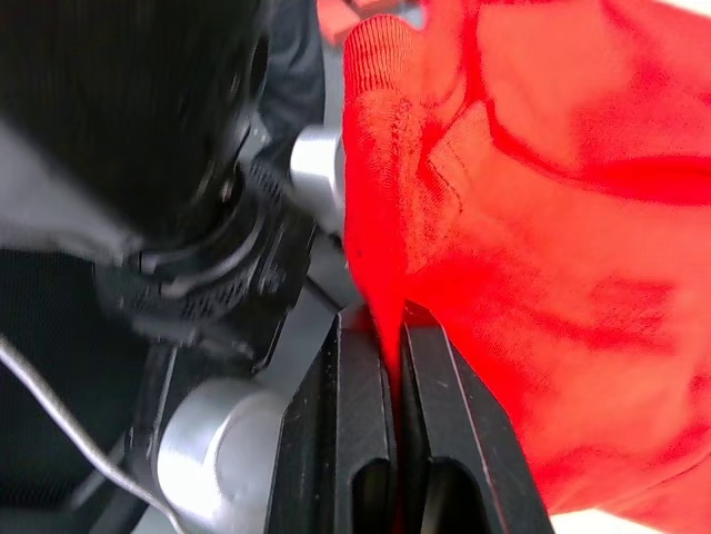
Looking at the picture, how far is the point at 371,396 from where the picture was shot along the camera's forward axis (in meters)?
0.064

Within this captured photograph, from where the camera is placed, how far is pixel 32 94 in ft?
0.245

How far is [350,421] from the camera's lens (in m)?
0.060

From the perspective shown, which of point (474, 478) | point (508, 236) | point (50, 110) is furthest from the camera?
point (508, 236)

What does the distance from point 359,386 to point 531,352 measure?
5.9cm

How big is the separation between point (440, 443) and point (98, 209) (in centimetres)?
9.0

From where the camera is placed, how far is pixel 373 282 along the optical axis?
0.081 m

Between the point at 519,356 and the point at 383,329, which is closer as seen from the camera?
the point at 383,329

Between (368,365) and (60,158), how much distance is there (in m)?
0.073

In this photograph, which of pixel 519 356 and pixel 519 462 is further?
pixel 519 356

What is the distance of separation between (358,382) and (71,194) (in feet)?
0.246

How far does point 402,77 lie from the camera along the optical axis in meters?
0.104

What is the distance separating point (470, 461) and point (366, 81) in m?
0.081

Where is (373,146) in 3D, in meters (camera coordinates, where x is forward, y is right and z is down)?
(0.091, 0.004, -0.025)

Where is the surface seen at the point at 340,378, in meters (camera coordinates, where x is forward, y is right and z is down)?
(0.066, -0.002, 0.017)

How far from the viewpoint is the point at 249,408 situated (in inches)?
10.40

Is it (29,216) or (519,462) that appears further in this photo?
(29,216)

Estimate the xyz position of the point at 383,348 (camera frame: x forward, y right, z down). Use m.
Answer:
(0.072, 0.004, 0.014)

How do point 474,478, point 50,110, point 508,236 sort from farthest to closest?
point 508,236 → point 50,110 → point 474,478

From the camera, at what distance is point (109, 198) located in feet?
0.330

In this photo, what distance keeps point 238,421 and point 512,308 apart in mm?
202

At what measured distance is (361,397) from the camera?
0.064 meters

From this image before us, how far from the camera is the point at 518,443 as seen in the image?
0.061m
